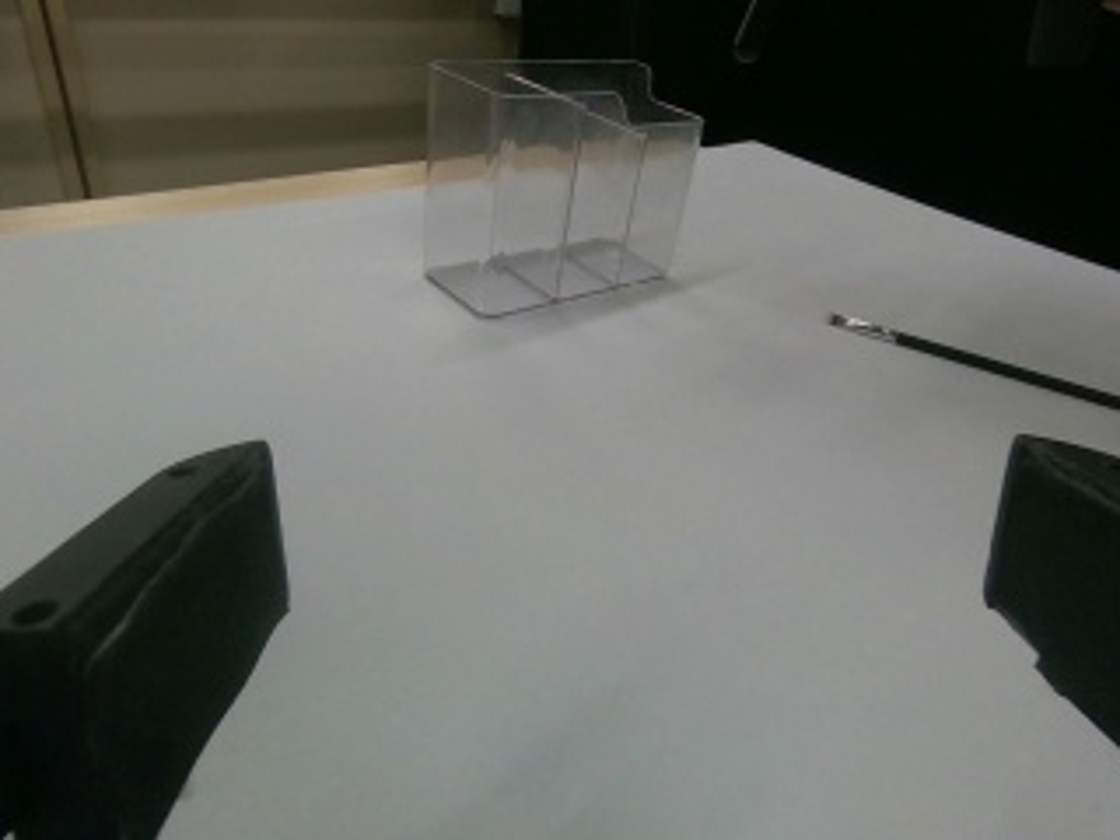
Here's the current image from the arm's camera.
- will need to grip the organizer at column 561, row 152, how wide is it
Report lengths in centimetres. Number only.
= 12.9
